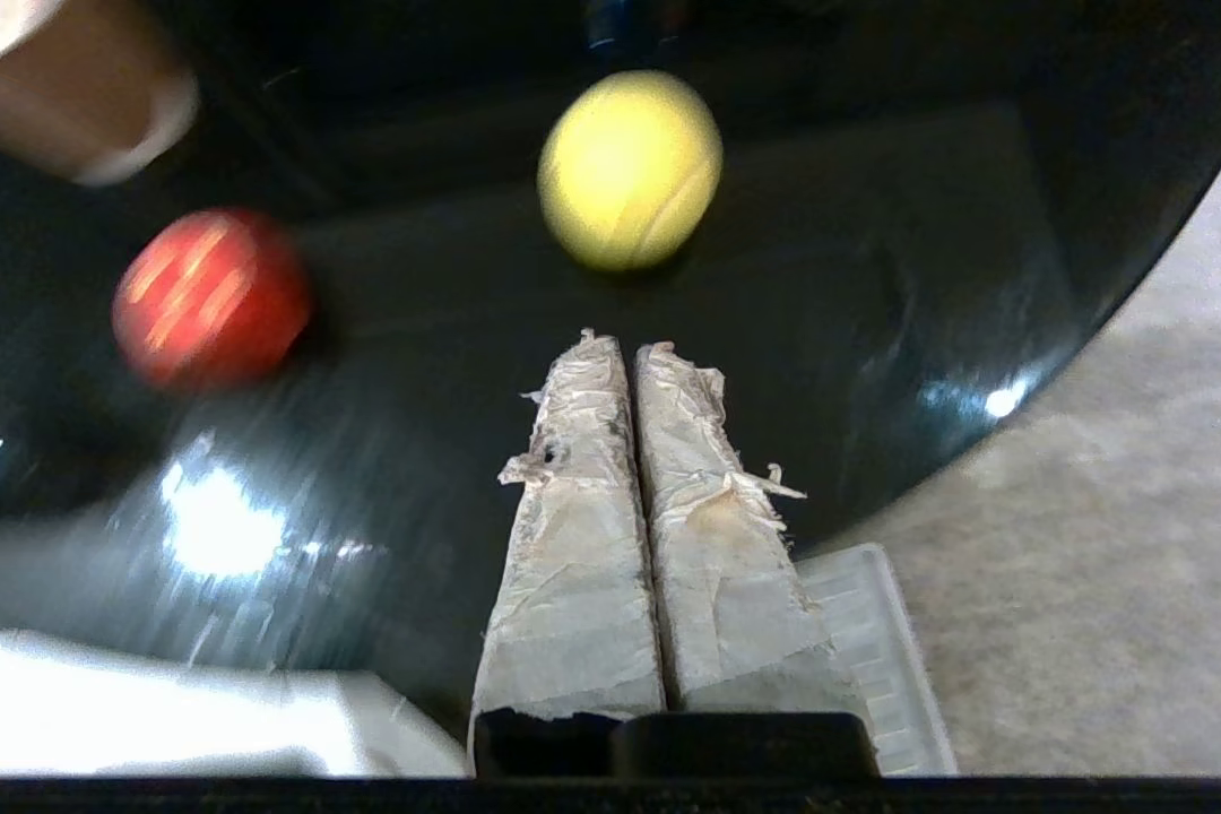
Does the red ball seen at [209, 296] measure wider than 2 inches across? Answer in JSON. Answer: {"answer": true}
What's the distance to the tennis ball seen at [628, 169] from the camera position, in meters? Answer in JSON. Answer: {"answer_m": 0.272}
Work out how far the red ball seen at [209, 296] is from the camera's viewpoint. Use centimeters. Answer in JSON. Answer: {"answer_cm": 28.4}
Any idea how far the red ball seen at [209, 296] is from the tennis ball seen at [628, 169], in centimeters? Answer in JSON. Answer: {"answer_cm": 16.9}
